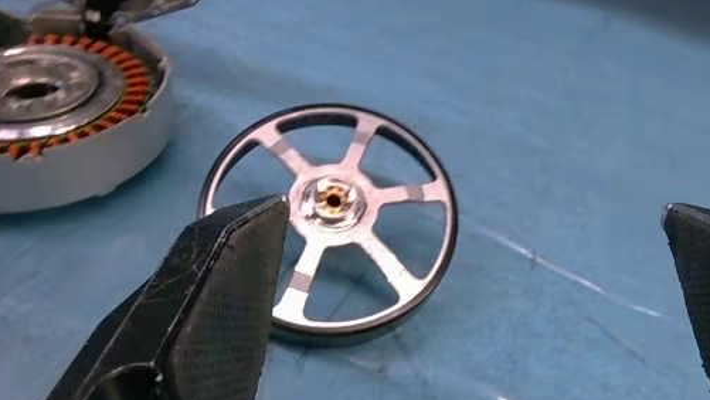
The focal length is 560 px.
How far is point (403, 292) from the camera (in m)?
0.17
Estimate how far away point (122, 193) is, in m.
0.20
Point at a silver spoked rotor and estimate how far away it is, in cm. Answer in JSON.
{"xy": [335, 200], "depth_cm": 18.4}
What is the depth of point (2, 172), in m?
0.17
